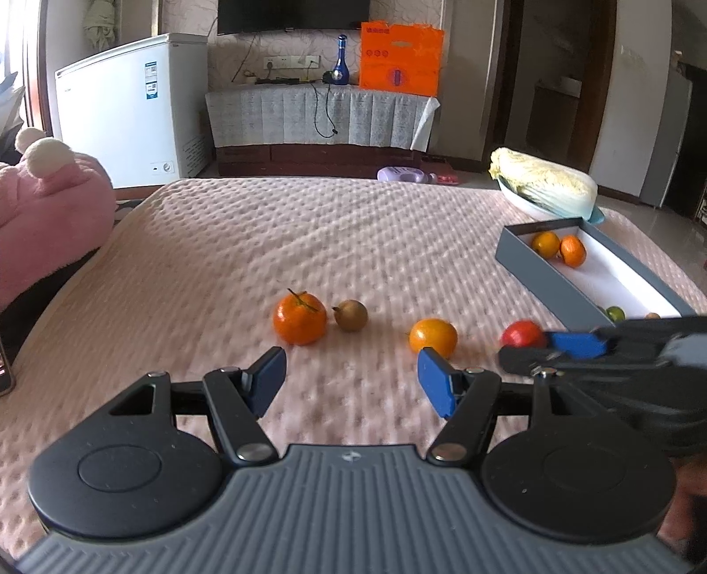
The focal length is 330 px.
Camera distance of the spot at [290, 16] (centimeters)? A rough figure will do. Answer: Around 146 cm
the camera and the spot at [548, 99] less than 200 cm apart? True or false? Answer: False
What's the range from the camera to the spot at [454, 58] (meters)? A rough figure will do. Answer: Around 1.65 m
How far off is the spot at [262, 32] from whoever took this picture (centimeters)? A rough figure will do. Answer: Around 156 cm
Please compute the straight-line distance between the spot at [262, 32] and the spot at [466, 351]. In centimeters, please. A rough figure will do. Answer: Around 214 cm
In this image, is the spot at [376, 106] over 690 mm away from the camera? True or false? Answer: True
